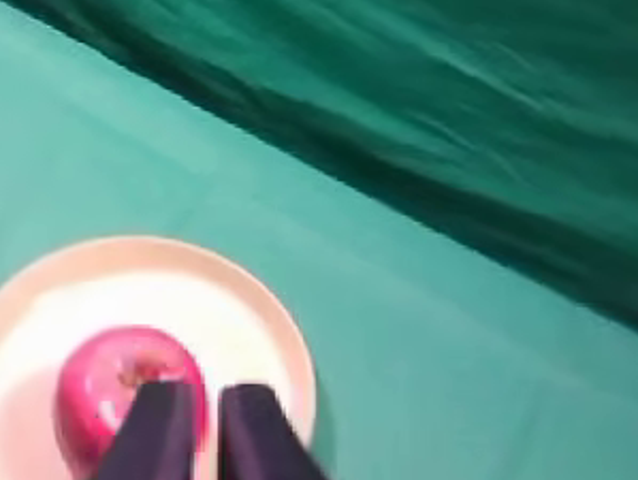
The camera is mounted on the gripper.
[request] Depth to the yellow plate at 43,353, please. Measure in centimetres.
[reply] The depth is 56.0 centimetres.
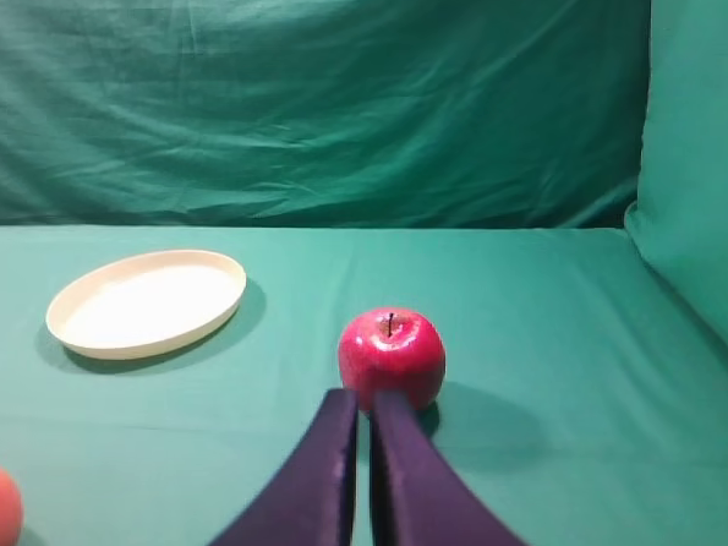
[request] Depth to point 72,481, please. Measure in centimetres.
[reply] The depth is 41.7 centimetres.
